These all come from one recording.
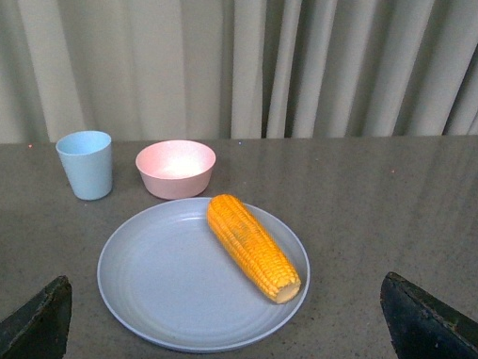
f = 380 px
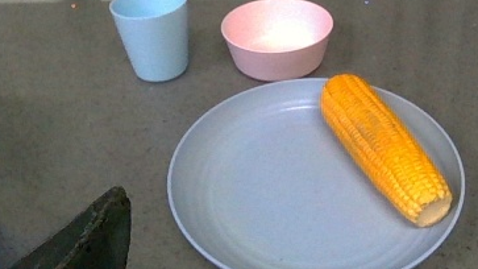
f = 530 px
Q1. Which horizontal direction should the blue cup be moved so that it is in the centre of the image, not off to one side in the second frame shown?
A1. right

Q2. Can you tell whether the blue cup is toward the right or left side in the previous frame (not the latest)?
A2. left

